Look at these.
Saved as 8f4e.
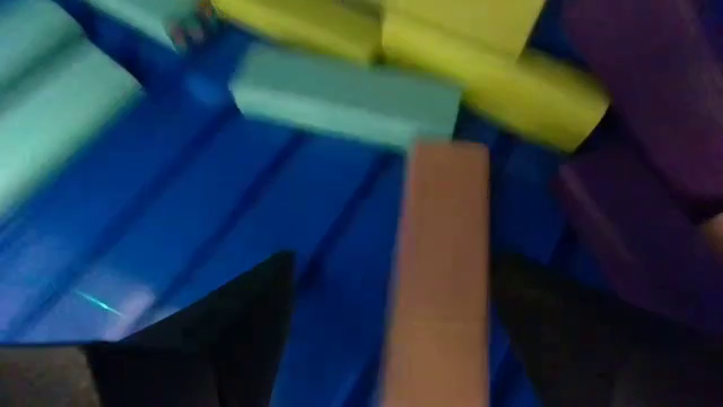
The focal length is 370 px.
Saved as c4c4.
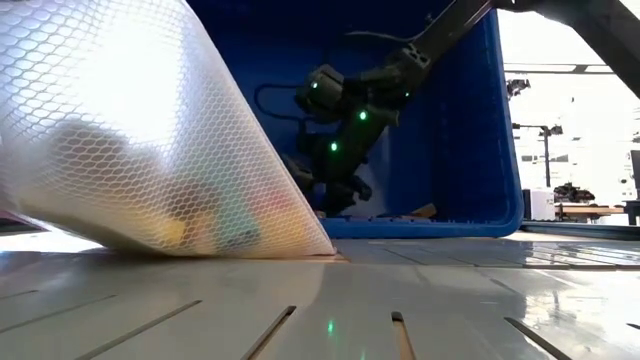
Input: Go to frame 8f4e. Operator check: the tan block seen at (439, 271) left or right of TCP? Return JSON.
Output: {"result": "right"}
